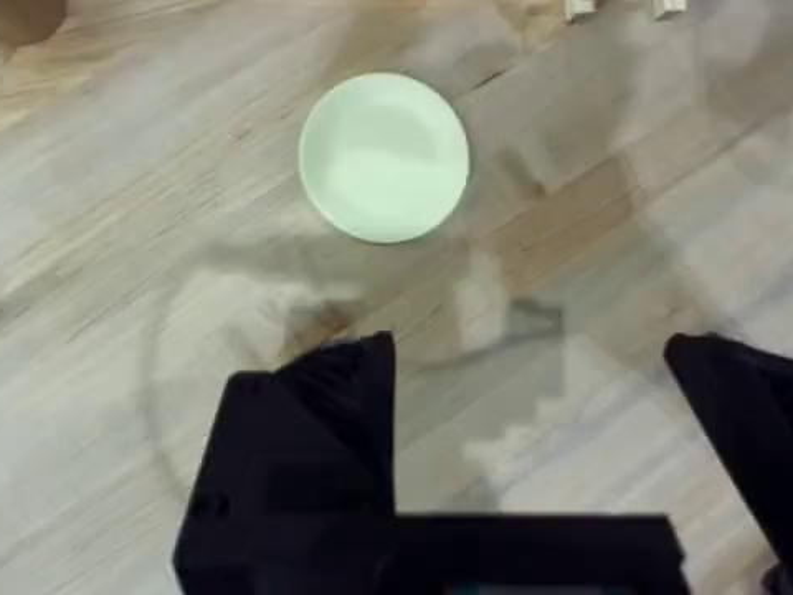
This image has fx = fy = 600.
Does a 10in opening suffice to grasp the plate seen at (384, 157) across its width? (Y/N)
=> Y
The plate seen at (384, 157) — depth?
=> 410mm
